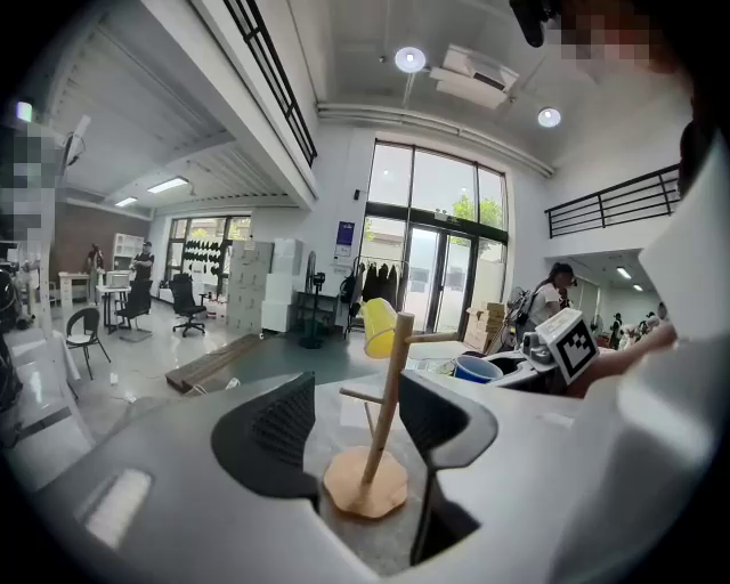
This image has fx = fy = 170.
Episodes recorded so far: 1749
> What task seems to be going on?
Handling a cup on a wooden rack
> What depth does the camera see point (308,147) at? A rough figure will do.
2.8 m.
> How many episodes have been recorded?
So far, 1749 episodes have been recorded.
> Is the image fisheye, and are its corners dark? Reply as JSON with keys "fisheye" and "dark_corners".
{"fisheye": true, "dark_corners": true}
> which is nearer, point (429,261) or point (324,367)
Point (324,367).
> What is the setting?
It is a large indoor workspace with high ceilings, tall glass doors and a railed upper level.
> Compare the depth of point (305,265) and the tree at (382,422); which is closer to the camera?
The tree at (382,422).
